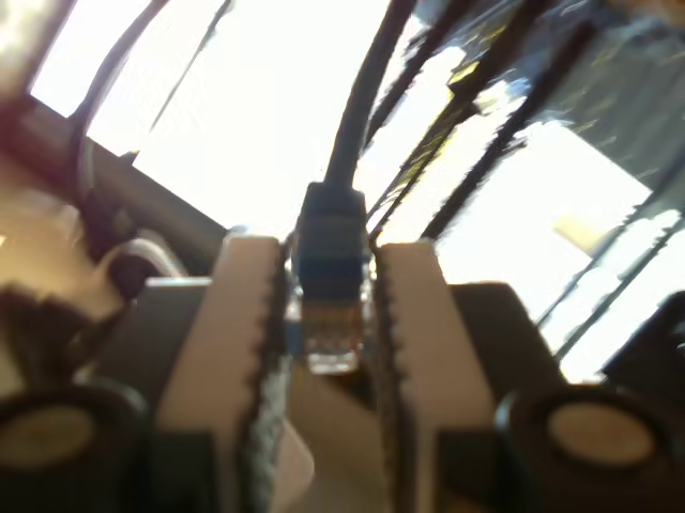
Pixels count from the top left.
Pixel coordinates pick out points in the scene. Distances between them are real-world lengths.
the spot at pixel (84, 24) / the spot at pixel (659, 313) distance ... 8ft
the spot at pixel (492, 404) / the spot at pixel (648, 71) distance ... 11ft
the spot at pixel (25, 459) / the spot at pixel (643, 188) distance ... 11ft
far object the spot at pixel (84, 24) vs the spot at pixel (25, 459) ... The spot at pixel (84, 24)
measured depth of the spot at pixel (643, 188) ... 10ft
depth to the spot at pixel (659, 313) ... 9ft
camera depth of the spot at pixel (648, 71) ... 10ft
viewer distance to the spot at pixel (659, 151) ... 10ft
